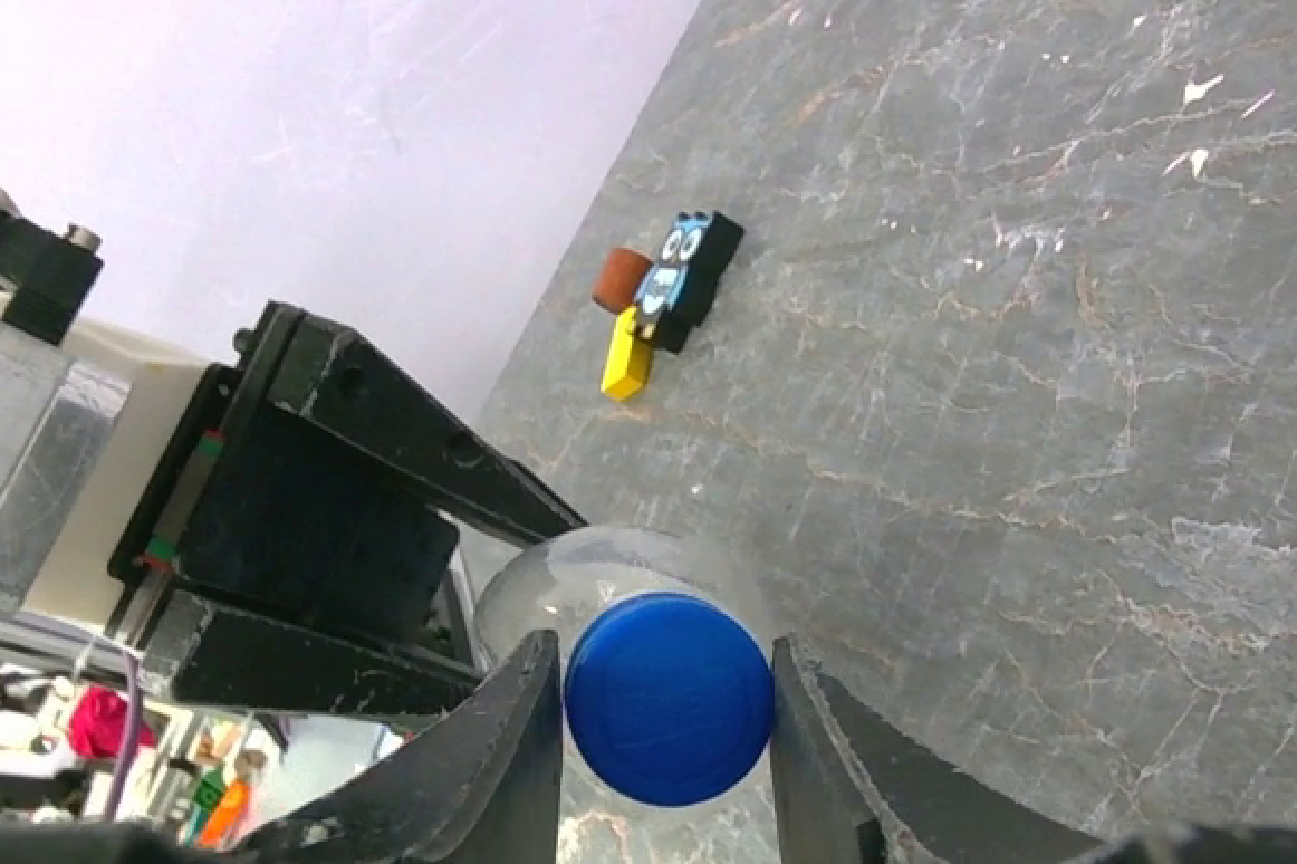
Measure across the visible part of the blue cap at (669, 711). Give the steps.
Real size ≈ 2.9 cm
Endpoints: (669, 594), (669, 804)
Size in pixels = 804 - 594 = 210 px
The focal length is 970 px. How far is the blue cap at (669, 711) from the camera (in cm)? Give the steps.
Depth = focal length × real size / size in pixels = 970 × 2.9 / 210 = 13.4 cm
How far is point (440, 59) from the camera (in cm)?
70.0
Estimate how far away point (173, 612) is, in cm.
19.5
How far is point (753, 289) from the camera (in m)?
0.439
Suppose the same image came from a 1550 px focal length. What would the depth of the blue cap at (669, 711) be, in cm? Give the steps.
Depth = focal length × real size / size in pixels = 1550 × 2.9 / 210 = 21.4 cm
